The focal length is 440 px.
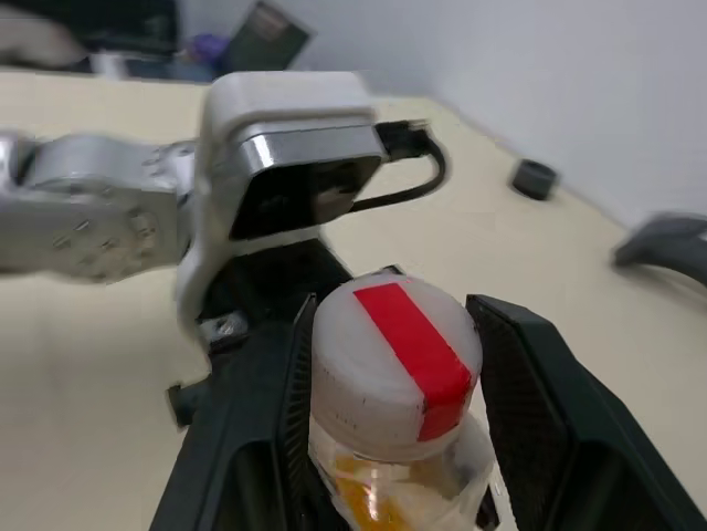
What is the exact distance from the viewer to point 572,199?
662mm

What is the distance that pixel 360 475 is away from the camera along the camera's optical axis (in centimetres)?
9.5

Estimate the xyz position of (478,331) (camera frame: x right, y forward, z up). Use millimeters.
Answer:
(27, 94, -13)

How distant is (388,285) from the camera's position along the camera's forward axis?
10.0 centimetres

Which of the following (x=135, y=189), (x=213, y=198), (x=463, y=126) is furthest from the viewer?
(x=463, y=126)

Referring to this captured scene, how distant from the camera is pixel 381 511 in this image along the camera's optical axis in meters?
0.10

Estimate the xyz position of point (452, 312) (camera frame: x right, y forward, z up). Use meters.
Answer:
(0.022, 0.095, -0.009)

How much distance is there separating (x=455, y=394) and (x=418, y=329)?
0.050 feet

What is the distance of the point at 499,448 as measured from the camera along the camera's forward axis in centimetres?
8.2

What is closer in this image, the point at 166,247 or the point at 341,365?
the point at 341,365

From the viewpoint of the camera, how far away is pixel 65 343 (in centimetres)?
26.7

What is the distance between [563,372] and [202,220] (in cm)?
11.9

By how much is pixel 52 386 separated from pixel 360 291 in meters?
0.23

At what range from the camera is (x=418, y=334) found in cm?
8.9

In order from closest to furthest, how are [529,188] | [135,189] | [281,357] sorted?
1. [281,357]
2. [135,189]
3. [529,188]

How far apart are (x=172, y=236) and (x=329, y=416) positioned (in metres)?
0.15

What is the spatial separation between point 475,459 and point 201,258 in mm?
110

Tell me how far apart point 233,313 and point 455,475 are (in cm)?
8.9

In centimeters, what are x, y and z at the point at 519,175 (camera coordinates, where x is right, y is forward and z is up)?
(24.2, 62.4, 13.5)

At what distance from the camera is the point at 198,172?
135 mm

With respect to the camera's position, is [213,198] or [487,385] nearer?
[487,385]

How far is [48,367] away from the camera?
0.826 ft

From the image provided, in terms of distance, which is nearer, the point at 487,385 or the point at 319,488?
the point at 487,385
